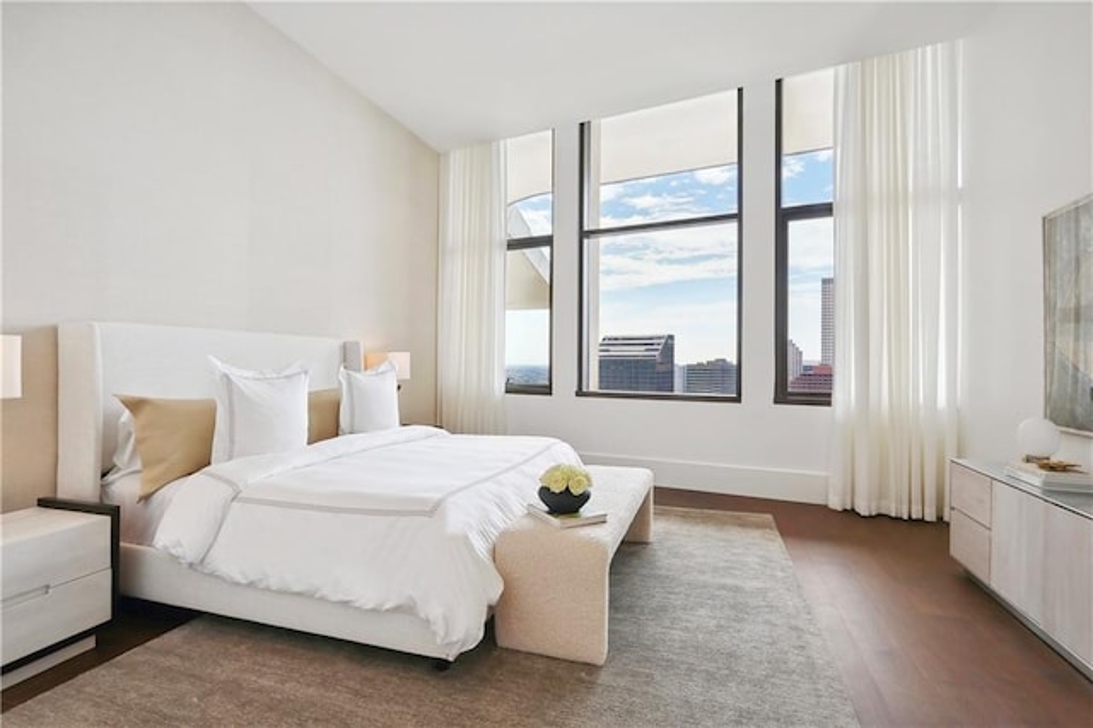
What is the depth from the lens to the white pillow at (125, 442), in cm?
228.1
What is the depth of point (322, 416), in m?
3.04
